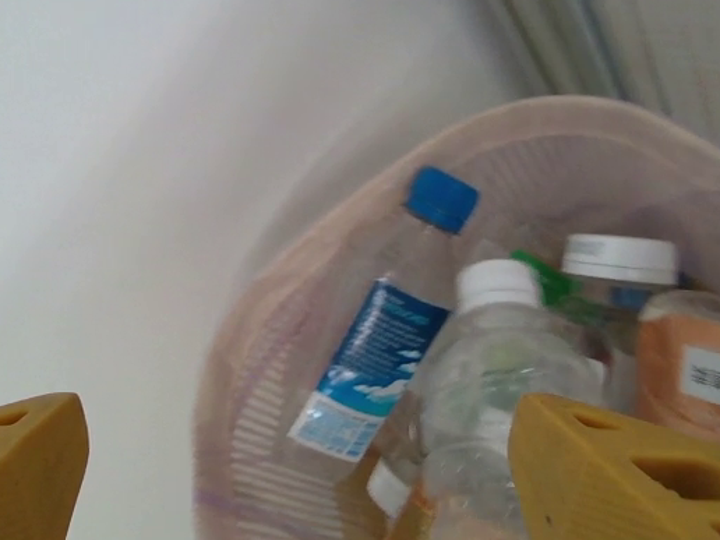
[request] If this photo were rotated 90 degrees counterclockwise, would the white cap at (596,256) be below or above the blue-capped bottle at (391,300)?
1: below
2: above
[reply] 2
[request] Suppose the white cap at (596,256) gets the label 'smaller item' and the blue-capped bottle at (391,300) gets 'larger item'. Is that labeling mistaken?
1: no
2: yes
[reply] 1
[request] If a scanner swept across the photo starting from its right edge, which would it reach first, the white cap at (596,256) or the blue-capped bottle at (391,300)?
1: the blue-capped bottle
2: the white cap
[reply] 2
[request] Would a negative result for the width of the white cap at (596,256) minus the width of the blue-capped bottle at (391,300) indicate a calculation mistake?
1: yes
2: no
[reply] 2
